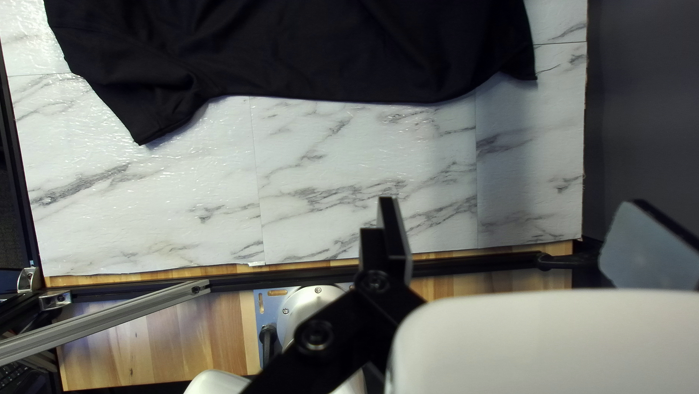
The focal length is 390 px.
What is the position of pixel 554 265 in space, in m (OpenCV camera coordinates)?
(0.295, 0.099, 0.570)

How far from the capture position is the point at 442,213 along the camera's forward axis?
0.563 metres

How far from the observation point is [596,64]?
1.785ft

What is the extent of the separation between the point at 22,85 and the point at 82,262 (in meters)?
0.246

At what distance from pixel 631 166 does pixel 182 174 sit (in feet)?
1.974

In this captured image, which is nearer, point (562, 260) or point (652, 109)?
point (652, 109)

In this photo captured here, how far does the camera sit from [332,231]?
556 mm

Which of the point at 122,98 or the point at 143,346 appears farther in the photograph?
the point at 143,346

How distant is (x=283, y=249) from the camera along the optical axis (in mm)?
555

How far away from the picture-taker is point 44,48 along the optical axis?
1.619 feet

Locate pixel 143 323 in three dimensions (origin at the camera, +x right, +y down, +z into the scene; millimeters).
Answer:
(-300, 184, 563)

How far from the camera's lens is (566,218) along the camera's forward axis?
0.577m

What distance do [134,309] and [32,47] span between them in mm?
359

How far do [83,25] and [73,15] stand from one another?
0.017 m

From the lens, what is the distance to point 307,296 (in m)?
0.522

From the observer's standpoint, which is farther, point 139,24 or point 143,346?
point 143,346

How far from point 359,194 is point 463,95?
0.639 ft

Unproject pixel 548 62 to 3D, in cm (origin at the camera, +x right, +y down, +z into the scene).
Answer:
(27.2, -18.3, 53.9)

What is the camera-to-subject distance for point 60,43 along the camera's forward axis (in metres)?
0.482

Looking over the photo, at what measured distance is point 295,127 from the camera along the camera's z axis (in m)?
0.530

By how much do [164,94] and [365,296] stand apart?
0.506 meters
